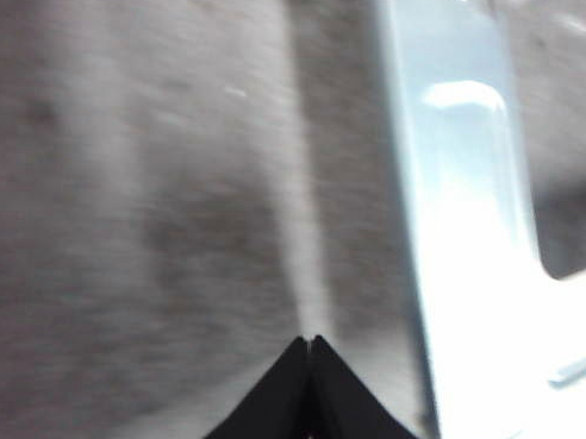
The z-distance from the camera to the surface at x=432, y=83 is ten centimetres.
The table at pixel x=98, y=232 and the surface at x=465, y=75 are eight centimetres apart.
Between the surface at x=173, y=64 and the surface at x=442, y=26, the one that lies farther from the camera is the surface at x=173, y=64.
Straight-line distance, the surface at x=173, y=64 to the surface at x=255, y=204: four centimetres.
